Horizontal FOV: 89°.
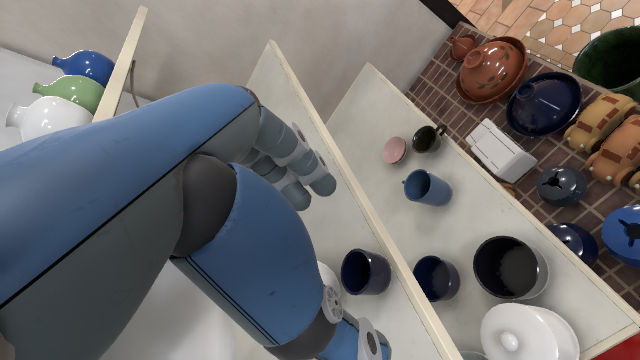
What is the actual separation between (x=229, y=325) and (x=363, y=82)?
1006 mm

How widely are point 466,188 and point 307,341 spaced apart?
81.0 centimetres

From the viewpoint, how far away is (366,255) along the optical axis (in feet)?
1.502

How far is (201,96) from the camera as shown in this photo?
0.475 ft

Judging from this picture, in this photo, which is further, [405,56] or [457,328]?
[405,56]

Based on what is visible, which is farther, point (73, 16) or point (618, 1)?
point (618, 1)

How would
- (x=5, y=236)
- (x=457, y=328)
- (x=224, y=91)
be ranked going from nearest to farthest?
(x=5, y=236) < (x=224, y=91) < (x=457, y=328)

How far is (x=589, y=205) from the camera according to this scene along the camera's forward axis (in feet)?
3.386

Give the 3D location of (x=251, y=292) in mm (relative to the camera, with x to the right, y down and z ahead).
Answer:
(-25, 42, 121)

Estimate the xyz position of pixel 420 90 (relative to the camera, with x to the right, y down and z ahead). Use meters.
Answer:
(0.537, -0.478, 1.747)

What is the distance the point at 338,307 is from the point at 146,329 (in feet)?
2.491

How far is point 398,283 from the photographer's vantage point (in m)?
0.456

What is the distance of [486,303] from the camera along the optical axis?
29.01 inches

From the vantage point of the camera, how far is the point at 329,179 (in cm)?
30.2

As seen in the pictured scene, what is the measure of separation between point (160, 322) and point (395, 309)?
0.592 meters

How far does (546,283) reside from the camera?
649 millimetres

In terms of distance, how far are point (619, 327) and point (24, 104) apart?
1.607 metres

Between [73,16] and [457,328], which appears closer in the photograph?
[457,328]

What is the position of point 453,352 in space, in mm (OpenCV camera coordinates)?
(156, 201, 382)

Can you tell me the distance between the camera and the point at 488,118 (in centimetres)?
138.7

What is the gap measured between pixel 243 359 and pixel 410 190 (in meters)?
0.587

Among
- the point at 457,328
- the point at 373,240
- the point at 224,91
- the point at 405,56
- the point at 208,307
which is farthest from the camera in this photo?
the point at 405,56

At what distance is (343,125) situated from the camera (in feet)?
4.509
